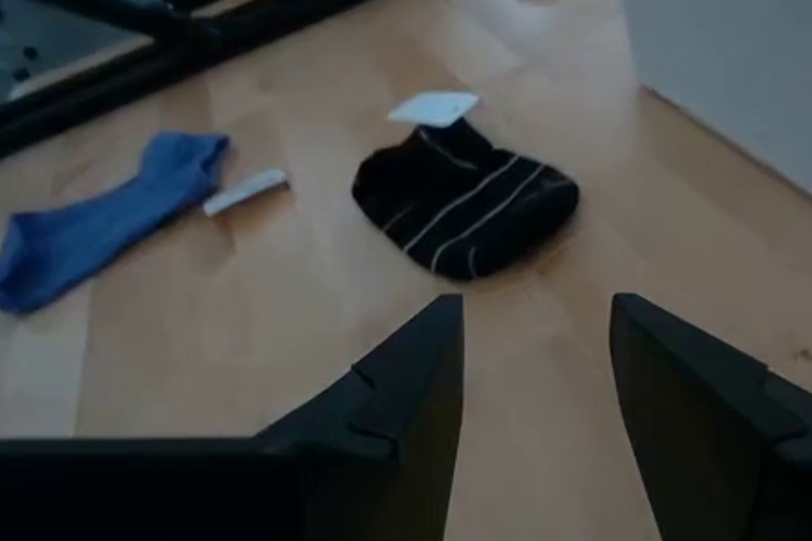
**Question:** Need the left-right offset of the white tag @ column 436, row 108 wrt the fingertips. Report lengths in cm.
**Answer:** Left by 3.9 cm

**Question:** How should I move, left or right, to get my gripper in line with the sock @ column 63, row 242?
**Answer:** Left

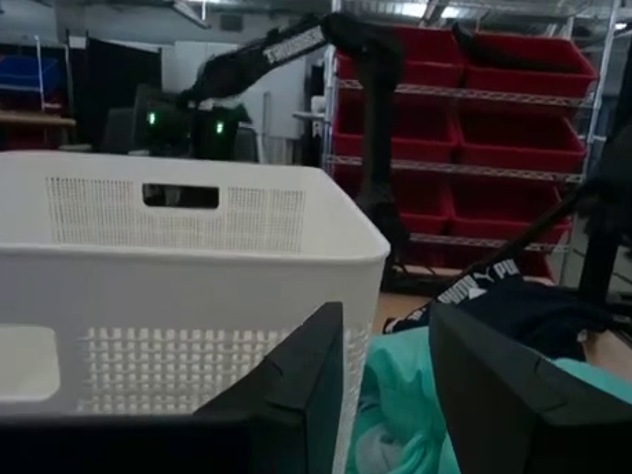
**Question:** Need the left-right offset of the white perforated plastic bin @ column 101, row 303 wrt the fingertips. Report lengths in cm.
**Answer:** Left by 9.0 cm

